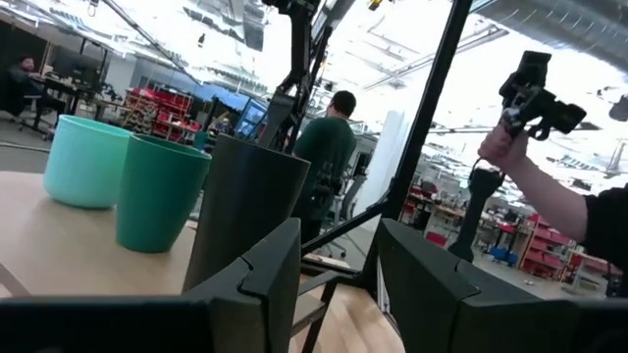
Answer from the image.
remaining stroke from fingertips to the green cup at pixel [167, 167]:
18 cm
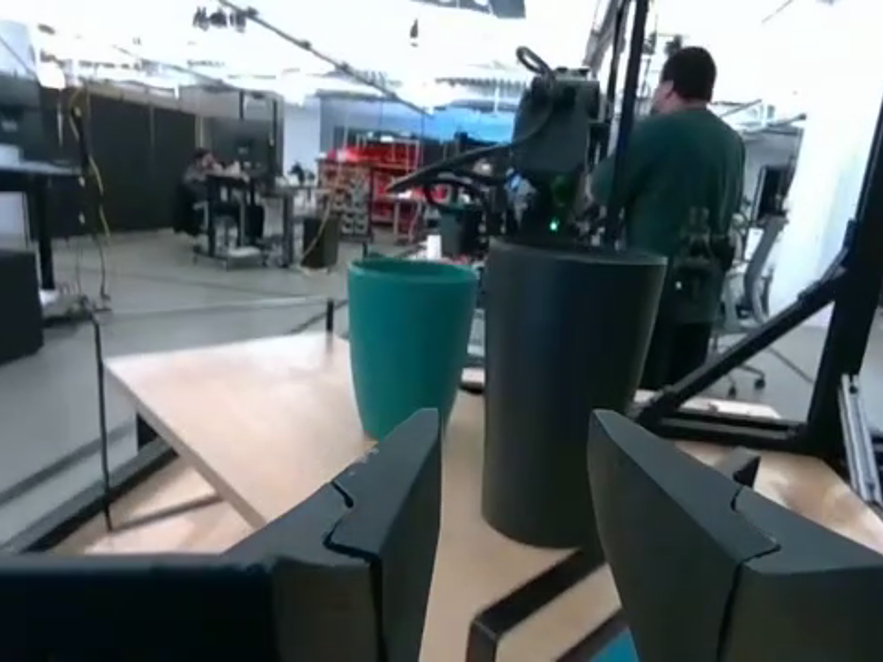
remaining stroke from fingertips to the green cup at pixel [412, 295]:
21 cm
